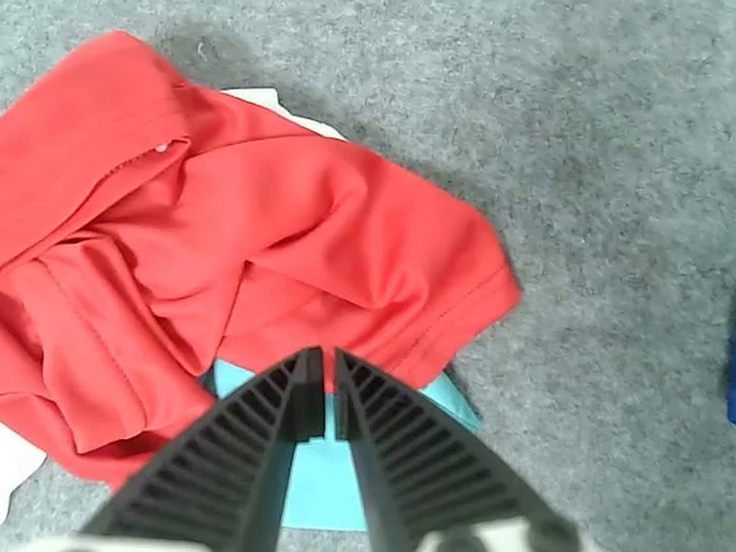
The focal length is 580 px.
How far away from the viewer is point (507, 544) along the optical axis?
7.5cm

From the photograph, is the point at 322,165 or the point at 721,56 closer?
the point at 322,165

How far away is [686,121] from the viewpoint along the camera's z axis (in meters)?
0.28

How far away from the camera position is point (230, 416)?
0.10 metres

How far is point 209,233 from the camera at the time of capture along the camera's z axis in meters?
0.23

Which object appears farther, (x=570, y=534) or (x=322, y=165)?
(x=322, y=165)

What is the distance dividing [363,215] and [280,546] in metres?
0.17

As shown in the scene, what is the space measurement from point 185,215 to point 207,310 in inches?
1.60

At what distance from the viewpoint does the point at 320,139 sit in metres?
0.25

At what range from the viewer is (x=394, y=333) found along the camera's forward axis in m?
0.26

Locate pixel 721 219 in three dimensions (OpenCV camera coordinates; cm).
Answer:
(16.3, -2.6, 27.4)

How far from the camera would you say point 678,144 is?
278 millimetres

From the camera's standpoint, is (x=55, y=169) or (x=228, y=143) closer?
(x=55, y=169)

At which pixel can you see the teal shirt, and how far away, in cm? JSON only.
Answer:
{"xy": [322, 477], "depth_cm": 26.8}

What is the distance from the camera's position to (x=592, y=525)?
0.28 meters

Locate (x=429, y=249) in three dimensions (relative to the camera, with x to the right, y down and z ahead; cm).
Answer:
(2.7, -1.2, 26.0)

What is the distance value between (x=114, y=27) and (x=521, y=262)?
25.2 centimetres

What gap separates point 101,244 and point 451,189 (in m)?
0.16
